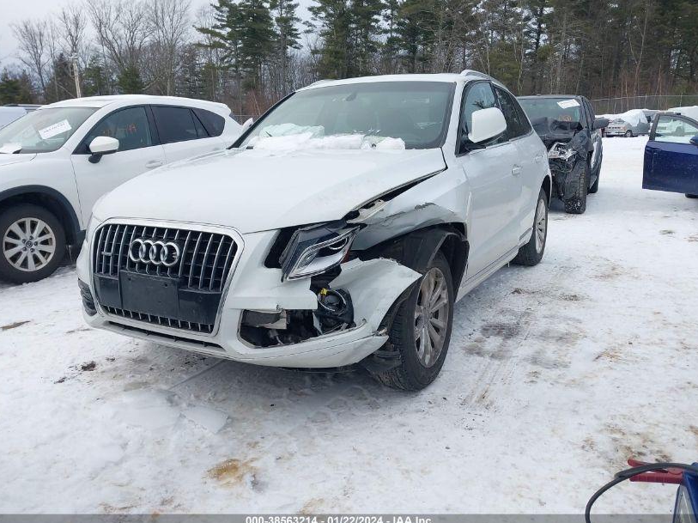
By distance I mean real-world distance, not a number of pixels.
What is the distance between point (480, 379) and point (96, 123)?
497 cm

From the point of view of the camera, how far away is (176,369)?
3656 mm

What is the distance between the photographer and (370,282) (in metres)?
2.83

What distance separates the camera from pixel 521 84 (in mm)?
43708

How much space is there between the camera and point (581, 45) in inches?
1974

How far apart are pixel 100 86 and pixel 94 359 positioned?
5146cm

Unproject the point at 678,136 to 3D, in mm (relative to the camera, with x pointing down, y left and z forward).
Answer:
(-1950, -5129, 8993)

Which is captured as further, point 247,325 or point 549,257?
point 549,257

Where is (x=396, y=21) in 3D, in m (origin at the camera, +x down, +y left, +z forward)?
(-18.31, -3.61, 43.93)

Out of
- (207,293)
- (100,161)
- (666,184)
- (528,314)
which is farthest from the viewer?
(666,184)

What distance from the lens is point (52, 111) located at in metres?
6.57

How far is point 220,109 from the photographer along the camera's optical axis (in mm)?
7837

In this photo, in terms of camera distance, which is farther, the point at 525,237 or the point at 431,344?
the point at 525,237

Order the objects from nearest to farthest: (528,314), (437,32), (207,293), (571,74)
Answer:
(207,293), (528,314), (437,32), (571,74)

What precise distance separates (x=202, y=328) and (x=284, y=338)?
1.31ft

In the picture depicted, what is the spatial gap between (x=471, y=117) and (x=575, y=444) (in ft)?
7.21

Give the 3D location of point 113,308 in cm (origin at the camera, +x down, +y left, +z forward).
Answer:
(25, 126, 307)

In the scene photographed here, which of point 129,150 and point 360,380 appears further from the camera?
point 129,150

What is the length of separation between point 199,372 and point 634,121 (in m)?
30.1

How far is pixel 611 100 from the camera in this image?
47.1m

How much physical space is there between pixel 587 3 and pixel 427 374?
181 feet

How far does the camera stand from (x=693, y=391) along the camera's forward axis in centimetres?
337

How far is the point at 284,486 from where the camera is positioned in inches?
100
